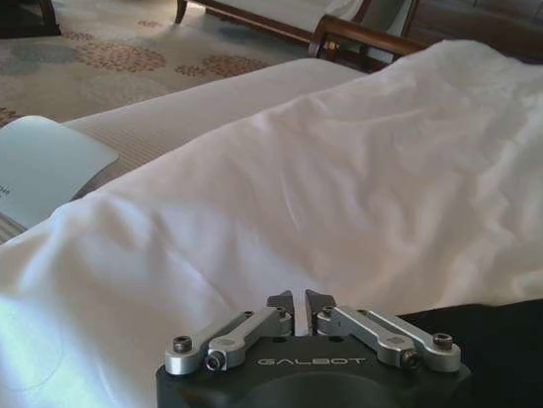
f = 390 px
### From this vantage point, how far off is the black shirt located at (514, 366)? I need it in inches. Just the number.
9.1

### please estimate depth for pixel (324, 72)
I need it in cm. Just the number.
136.3

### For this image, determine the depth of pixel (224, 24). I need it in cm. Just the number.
366.9

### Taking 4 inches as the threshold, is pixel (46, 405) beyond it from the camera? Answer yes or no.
Yes.

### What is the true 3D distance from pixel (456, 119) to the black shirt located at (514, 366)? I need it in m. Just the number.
0.461

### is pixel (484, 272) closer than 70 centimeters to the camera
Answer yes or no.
Yes.

